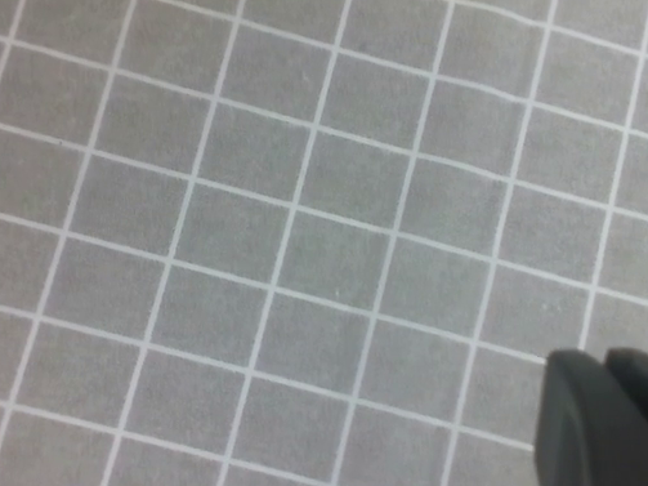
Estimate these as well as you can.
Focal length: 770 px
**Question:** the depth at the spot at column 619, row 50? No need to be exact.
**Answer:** About 39 cm from the camera.

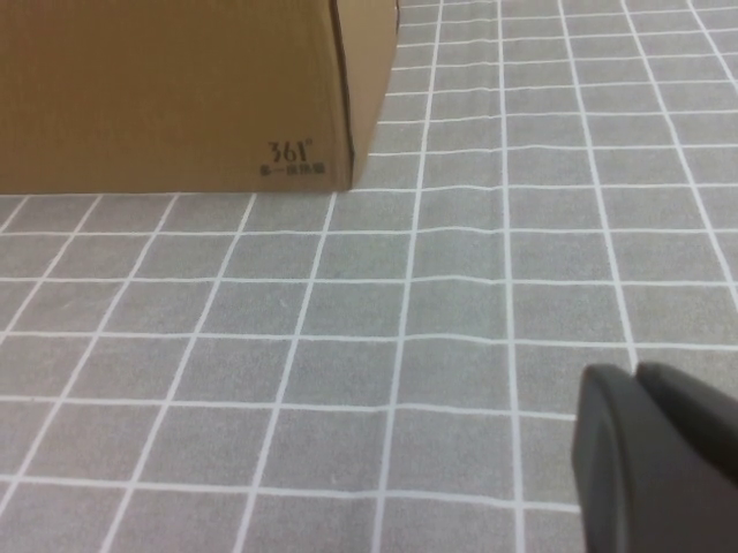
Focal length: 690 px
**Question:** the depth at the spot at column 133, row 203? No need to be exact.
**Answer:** About 41 cm from the camera.

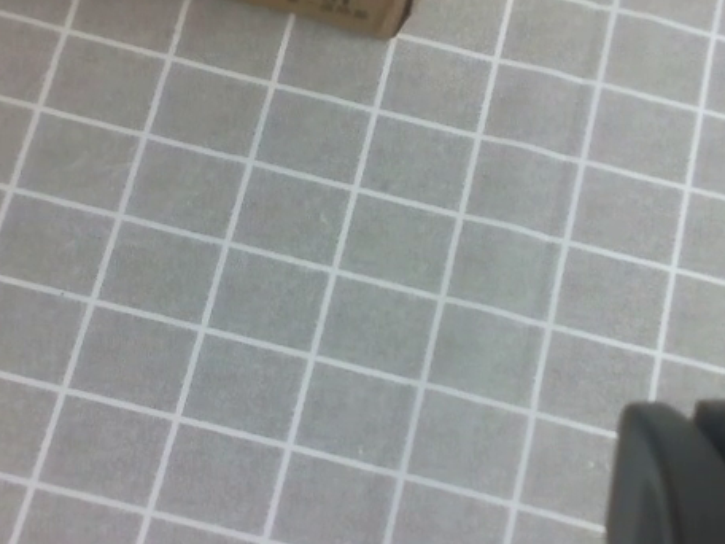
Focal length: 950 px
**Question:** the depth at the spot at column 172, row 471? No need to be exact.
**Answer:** About 39 cm from the camera.

